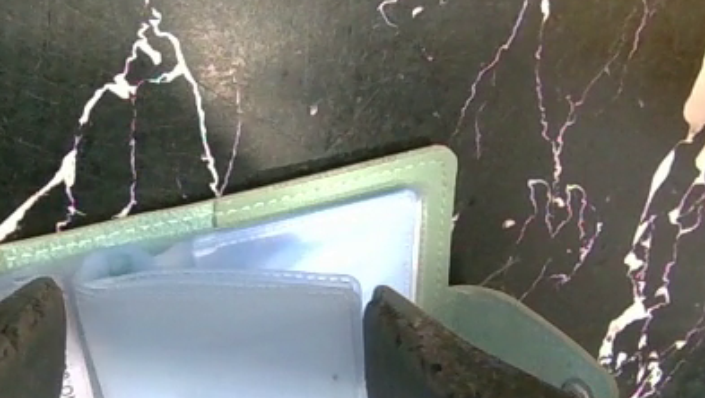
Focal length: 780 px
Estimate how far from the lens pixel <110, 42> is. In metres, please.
0.137 metres
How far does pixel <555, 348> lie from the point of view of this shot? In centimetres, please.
18.7 centimetres
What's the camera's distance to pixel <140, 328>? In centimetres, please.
14.4 centimetres
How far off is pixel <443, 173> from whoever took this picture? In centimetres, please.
18.3 centimetres
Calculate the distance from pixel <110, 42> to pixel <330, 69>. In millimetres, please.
46 millimetres
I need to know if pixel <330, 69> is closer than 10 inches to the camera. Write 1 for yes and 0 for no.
1
